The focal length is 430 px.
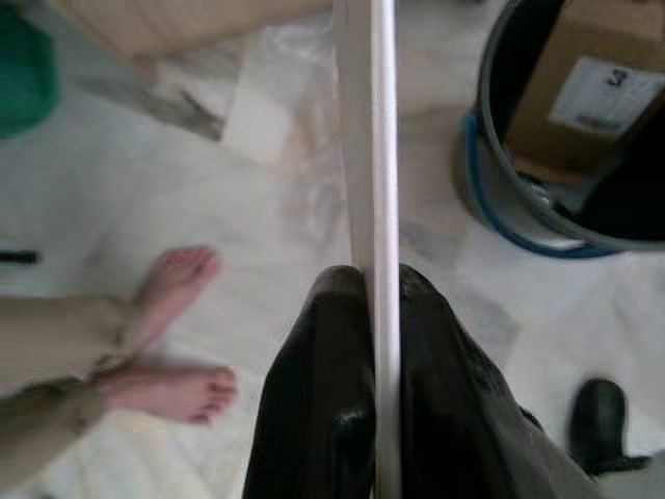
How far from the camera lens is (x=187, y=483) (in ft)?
2.154

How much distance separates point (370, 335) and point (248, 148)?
2.215 feet

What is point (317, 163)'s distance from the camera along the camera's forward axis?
68.7cm

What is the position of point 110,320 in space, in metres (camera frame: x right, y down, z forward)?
(-0.280, 0.090, 0.519)

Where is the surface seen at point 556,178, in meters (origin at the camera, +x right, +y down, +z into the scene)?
(0.328, -0.104, 0.628)

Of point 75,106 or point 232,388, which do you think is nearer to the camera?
point 232,388

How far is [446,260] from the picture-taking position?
657mm

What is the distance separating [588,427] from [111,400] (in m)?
0.687

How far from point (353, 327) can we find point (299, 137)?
0.658 metres

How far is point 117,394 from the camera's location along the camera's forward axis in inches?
23.86

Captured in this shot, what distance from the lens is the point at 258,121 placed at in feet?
2.295

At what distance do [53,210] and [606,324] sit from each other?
101.4 centimetres

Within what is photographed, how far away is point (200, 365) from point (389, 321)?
66.9 cm

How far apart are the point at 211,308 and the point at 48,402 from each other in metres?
0.243

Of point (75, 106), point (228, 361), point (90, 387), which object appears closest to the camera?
point (90, 387)

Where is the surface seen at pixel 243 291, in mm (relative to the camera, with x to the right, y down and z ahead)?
(-150, 71, 678)

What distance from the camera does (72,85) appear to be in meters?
0.825

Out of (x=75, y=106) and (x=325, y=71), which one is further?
(x=75, y=106)

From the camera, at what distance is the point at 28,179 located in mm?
853

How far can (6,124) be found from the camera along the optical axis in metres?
0.844

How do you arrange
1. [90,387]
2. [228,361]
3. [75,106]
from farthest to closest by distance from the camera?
1. [75,106]
2. [228,361]
3. [90,387]

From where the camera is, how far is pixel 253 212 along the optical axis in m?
0.690

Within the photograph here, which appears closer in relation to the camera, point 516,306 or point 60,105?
point 516,306
